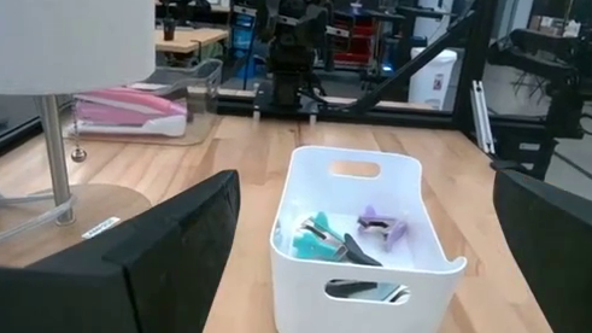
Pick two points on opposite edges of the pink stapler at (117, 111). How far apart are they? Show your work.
Physical span ~ 15.7 cm
Opposite edges: (76, 110), (185, 113)
Span in pixels = sqrt((185 - 76)**2 + (113 - 110)**2) = 109 px
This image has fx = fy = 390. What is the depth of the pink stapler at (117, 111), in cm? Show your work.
Distance = focal length * physical span / span in pixels = 390 * 15.7 / 109 = 56.2 cm
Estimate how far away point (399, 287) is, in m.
0.30
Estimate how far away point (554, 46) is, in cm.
82.6
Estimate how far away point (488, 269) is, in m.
0.40
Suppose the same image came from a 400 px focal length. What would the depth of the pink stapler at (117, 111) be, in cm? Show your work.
Distance = focal length * physical span / span in pixels = 400 * 15.7 / 109 = 57.6 cm
